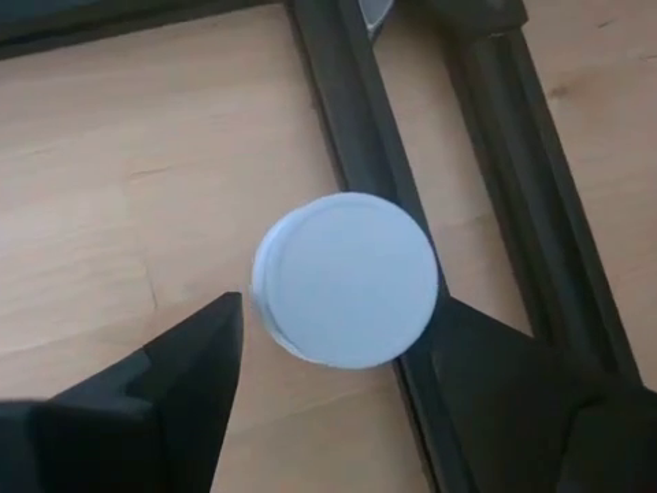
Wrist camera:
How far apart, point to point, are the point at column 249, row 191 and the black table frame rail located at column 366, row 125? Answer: Estimated: 4.6 centimeters.
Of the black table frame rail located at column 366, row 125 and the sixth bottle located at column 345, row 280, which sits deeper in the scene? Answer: Probably the black table frame rail.
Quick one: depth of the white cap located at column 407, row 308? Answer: Maybe 9.3 centimeters.
